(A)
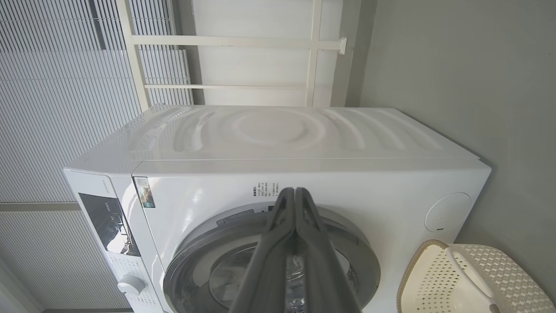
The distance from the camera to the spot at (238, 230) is 0.426 m.
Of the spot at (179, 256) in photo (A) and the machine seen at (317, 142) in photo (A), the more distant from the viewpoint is the machine seen at (317, 142) in photo (A).
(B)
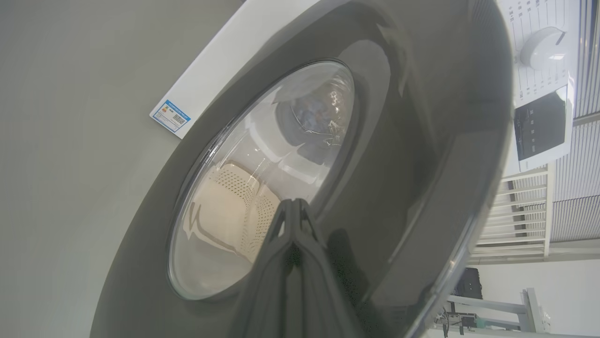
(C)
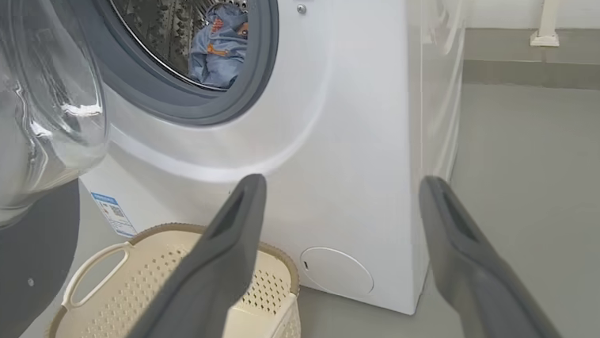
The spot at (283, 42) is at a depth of 0.381 m.
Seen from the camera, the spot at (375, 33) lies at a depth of 0.316 m.
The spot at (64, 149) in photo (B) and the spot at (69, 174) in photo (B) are 0.062 m apart.
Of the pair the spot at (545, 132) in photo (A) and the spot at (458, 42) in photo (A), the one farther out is the spot at (458, 42) in photo (A).
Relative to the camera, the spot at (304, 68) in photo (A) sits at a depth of 1.268 m.
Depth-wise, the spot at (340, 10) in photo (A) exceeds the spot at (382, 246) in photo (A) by 0.737 m.
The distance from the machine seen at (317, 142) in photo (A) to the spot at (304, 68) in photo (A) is 0.825 m.
